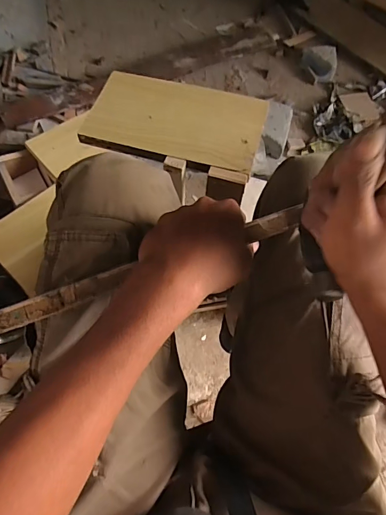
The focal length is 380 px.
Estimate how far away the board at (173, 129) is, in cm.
56.0
